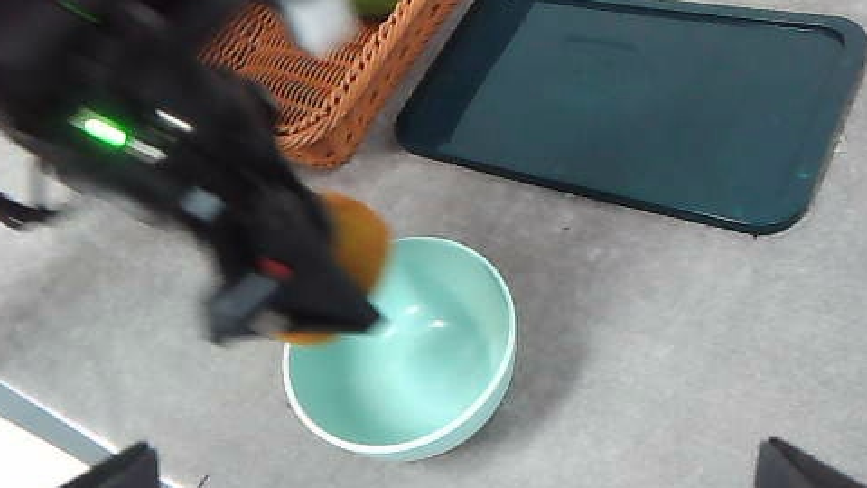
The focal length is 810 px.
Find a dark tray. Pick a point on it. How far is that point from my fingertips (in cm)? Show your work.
Where the fingertips would meet: pixel (463, 466), depth ~ 12.3 cm
Dark tray: pixel (642, 102), depth ~ 50.8 cm
Forward = object depth - fingertip depth = 50.8 - 12.3 = 38.5 cm
Right of the fingertips ~ 11.4 cm
Down from the fingertips ~ -13.5 cm
Distance = sqrt(forward**2 + right**2 + down**2) = sqrt(38.5**2 + 11.4**2 + (-13.5)**2) = 42.4 cm
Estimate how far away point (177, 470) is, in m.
0.46
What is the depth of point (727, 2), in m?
0.54
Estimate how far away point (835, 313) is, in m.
0.40
